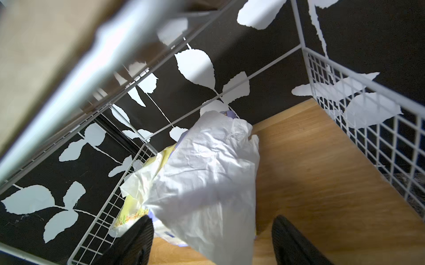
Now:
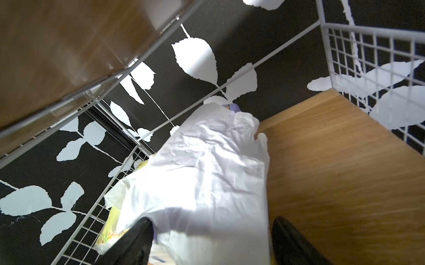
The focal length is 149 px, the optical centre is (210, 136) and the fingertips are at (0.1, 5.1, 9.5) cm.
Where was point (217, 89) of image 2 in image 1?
[216, 96]
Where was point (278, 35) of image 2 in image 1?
[268, 50]
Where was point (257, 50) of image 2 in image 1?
[250, 61]
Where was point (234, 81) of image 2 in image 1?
[231, 90]
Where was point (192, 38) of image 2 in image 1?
[193, 50]
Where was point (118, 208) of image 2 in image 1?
[133, 197]
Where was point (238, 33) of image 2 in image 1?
[234, 47]
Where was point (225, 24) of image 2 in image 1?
[222, 39]
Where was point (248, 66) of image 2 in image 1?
[243, 76]
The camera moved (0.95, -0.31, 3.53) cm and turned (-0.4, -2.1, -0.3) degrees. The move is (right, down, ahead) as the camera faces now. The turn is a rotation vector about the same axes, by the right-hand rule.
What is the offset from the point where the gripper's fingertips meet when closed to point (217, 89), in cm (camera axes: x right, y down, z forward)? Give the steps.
In image 1: (216, 96)
Lens distortion: small
With the camera's turn undone = (216, 96) rotated by (0.4, 2.1, 0.3) degrees = (222, 95)
Disparity in y = 95 - 89 = 6 px, too small to triangulate
Depth by eye ≈ 30.5 cm
Right of the camera ≈ 1.4 cm
Down from the camera ≈ -8.9 cm
From the fingertips = (right, down, depth) - fingertips = (1.4, -8.9, 30.5) - (0.1, 5.1, 9.5) = (1.3, -14.0, 21.0) cm
Is that point where the fingertips would close? no
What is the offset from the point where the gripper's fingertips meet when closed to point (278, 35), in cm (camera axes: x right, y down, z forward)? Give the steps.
In image 1: (268, 50)
Lens distortion: small
With the camera's turn undone = (268, 50) rotated by (0.4, 2.1, 0.3) degrees = (275, 48)
Disparity in y = 48 - 35 = 13 px
Pixels from centre = 48 - 136 = -88 px
Depth = (focal length * move down - pixels from centre * move ahead) / disparity = (149 * (-0.31) - (-88) * 3.53) / 13 = (-46.19 - (-310.64)) / 13 = 264.45 / 13 = 20.3 cm
Right of the camera ≈ 9.4 cm
Down from the camera ≈ -12.9 cm
From the fingertips = (right, down, depth) - fingertips = (9.4, -12.9, 20.3) - (0.1, 5.1, 9.5) = (9.3, -18.0, 10.8) cm
Is that point where the fingertips would close? no
